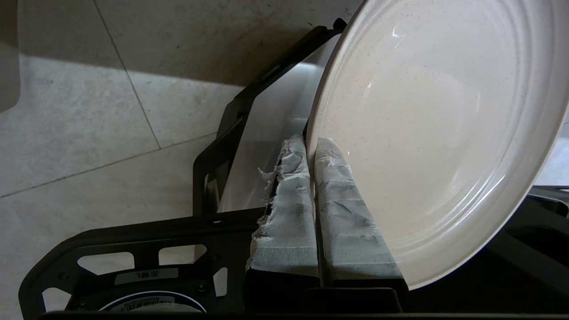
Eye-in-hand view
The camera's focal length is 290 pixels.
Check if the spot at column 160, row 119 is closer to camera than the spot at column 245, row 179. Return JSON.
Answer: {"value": false}
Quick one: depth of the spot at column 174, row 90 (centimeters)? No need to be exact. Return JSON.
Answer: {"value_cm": 59}
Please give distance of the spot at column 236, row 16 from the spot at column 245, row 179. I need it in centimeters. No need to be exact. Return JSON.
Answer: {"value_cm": 34}
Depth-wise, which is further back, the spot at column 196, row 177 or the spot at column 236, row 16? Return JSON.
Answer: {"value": "spot at column 236, row 16"}
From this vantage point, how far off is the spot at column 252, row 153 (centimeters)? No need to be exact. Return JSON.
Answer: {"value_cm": 44}
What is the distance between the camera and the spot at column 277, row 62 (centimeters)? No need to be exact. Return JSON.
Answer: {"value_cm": 42}
